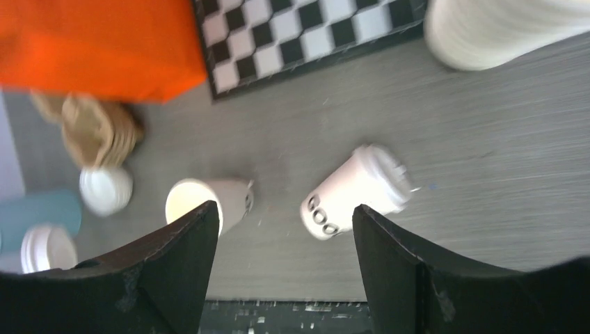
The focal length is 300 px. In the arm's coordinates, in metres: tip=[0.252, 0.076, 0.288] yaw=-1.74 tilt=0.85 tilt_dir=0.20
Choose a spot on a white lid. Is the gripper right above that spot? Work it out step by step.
White lid: pixel (48, 248)
Where the gripper would land: (356, 170)
Offset right in the image ≈ -0.360 m
Offset up in the image ≈ -0.101 m
Image right, in the arm's axes = (cos(yaw), sin(yaw)) = (cos(-1.74), sin(-1.74)) = (-0.168, -0.986)
Image up, in the arm's axes = (-sin(yaw), cos(yaw)) = (0.986, -0.168)
Move = offset right × image right + offset up × image up = -0.360 × (-0.168, -0.986) + (-0.101) × (0.986, -0.168) = (-0.039, 0.372) m
New position = tip + move = (0.252, 0.076) + (-0.039, 0.372) = (0.213, 0.448) m
Length of the move = √((-0.039)² + 0.372²) = 0.374 m
Lined up (within 0.02 m)? 0.374 ≥ 0.02, so no
